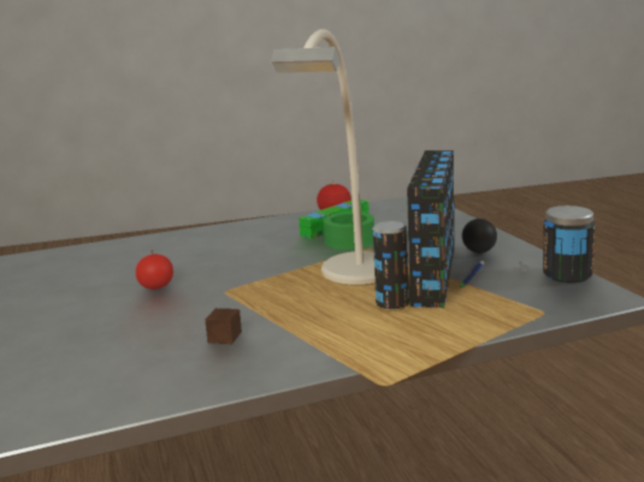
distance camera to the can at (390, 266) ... 42.6 inches
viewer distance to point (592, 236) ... 45.5 inches
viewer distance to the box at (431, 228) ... 42.2 inches
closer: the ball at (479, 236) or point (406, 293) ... point (406, 293)
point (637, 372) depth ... 89.9 inches
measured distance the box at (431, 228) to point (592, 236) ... 11.6 inches
